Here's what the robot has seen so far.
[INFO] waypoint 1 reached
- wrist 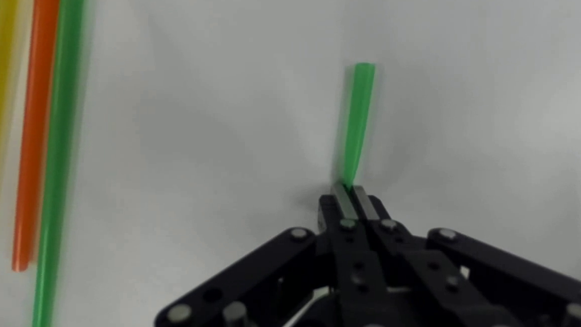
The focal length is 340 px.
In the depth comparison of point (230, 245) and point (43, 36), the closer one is point (43, 36).
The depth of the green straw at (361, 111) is 15.1 centimeters.
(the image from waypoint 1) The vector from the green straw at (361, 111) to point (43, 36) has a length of 13.3 centimeters.
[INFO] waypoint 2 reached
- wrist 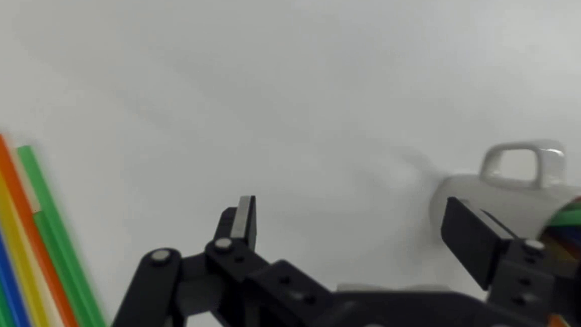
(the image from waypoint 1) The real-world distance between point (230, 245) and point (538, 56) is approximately 16.4 centimeters.
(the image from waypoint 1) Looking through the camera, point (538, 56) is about 14.4 centimeters away.
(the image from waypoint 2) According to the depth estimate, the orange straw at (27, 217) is 23.1 centimeters from the camera.
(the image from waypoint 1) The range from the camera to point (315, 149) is 16.0 centimeters.
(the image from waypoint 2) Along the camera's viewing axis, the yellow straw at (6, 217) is 22.9 centimeters out.
